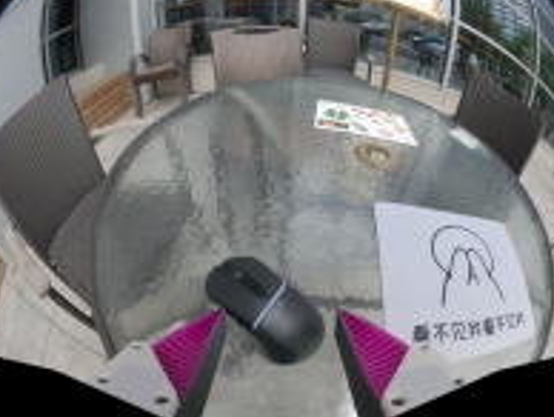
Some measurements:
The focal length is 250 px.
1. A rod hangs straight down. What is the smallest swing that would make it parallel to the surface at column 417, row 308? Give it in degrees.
89
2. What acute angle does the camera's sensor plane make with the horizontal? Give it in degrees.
44
